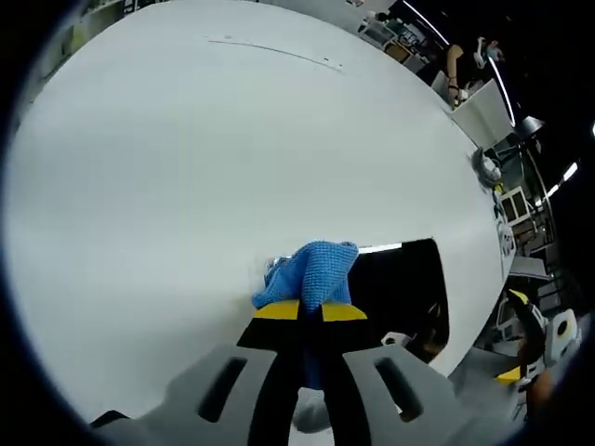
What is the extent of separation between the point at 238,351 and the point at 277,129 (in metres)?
0.191

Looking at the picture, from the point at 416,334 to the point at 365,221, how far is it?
14.5 centimetres

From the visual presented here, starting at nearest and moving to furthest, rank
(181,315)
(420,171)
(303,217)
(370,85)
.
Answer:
(181,315), (303,217), (420,171), (370,85)

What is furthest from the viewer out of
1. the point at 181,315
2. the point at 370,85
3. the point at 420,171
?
the point at 370,85

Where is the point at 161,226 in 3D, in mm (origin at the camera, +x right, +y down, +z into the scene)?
(-103, 3, 114)

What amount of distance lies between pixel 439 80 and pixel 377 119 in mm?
1329

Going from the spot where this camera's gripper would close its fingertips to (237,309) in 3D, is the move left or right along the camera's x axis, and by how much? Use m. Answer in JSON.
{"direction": "left", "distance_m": 0.043}

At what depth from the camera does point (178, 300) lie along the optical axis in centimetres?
10.3

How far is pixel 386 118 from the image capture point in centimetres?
30.6

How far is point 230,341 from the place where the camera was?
0.353 ft

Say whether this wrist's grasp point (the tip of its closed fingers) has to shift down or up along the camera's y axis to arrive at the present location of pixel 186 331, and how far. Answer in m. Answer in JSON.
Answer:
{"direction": "down", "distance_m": 0.022}

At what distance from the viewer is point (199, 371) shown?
1.86 inches

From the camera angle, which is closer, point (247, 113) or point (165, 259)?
point (165, 259)

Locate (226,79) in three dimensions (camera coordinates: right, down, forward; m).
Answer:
(-0.099, -0.180, 0.186)

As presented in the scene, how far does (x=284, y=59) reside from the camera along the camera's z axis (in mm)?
256

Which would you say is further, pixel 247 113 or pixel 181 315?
pixel 247 113

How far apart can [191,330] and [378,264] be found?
6.55 inches

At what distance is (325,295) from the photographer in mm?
113

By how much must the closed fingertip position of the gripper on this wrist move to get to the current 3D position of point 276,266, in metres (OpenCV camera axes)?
(-0.016, -0.021, 0.004)

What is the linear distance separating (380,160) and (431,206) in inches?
4.61

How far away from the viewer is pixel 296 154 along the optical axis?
7.24 inches

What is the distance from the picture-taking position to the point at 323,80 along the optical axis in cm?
26.9

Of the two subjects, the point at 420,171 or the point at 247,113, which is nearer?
the point at 247,113

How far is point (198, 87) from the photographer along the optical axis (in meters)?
0.166

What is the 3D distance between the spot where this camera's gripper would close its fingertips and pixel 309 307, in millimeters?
16

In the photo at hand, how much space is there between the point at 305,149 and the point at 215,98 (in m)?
0.120

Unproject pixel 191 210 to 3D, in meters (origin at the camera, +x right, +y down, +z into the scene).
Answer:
(-0.083, -0.008, 0.127)
